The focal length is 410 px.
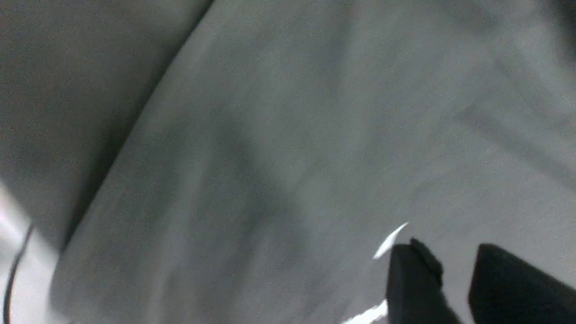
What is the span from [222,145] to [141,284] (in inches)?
3.55

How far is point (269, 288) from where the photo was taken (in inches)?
9.59

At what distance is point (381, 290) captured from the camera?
260 mm

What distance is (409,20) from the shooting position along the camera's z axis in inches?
8.83

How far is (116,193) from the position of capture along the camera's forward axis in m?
0.212

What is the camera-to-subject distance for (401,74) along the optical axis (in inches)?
9.05

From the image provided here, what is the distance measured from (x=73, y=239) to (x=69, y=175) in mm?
34

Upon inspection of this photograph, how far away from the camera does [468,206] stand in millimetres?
259

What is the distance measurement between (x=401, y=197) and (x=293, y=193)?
0.221 ft

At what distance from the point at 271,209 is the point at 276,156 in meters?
0.031

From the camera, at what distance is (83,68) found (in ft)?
0.645

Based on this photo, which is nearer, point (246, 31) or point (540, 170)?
point (246, 31)

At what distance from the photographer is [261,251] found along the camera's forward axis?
23.7 centimetres

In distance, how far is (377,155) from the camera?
0.238 m

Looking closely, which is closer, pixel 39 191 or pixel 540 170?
pixel 39 191

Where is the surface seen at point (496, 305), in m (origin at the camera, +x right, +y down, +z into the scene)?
(0.048, 0.033, 0.099)

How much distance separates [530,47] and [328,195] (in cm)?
14.9

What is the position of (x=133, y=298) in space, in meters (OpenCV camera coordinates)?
(-0.090, 0.072, 0.228)

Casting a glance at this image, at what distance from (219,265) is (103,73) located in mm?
118

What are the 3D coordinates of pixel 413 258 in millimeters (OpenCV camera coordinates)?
(28, 22, 100)
